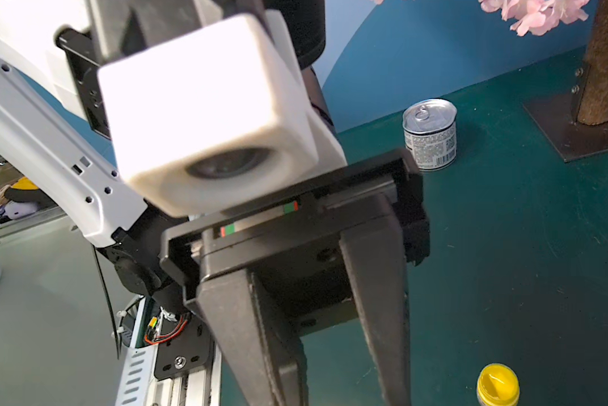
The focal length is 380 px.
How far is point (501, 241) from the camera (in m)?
0.46
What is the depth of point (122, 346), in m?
0.51
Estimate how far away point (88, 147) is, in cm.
36.7
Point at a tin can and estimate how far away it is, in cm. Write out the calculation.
Pixel: (430, 116)
Edge pixels: (429, 99), (429, 170)
Apparent size = 170 - 99 = 71 px
Real size ≈ 9.9 cm
Distance = focal length · real size / apparent size = 380 · 9.9 / 71 = 53.0 cm
